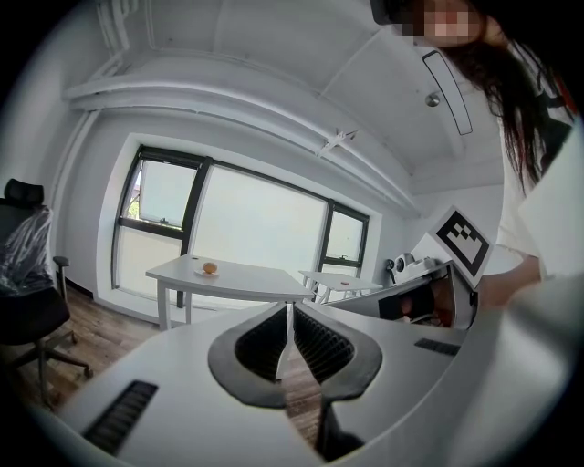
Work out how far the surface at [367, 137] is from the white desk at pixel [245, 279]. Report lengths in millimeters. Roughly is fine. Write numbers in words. Two thousand five hundred twenty-three millimetres
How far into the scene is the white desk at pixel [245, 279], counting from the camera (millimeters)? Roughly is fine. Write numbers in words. Seven hundred sixty-five millimetres
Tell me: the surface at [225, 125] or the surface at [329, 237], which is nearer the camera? The surface at [225, 125]
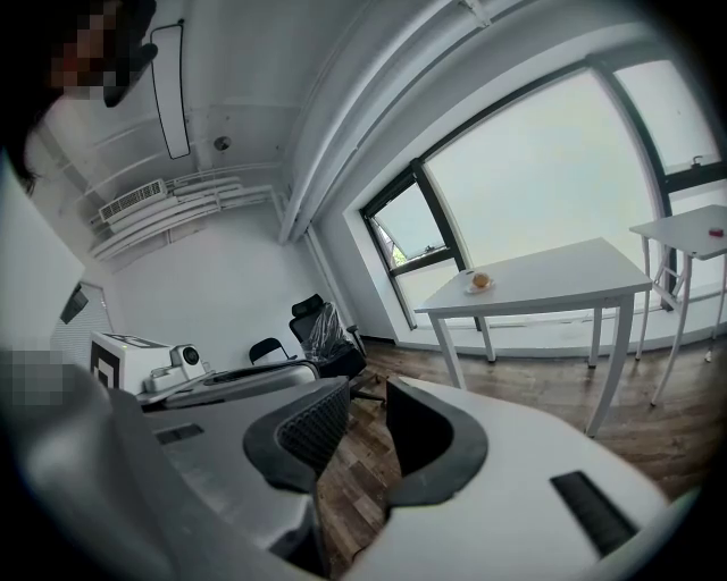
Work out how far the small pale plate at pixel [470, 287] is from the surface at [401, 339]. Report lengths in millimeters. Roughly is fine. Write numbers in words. One thousand four hundred fifty-three millimetres
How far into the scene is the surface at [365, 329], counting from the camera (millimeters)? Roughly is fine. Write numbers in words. Two thousand six hundred fifty-five millimetres
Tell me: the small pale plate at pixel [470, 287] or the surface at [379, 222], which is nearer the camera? The small pale plate at pixel [470, 287]
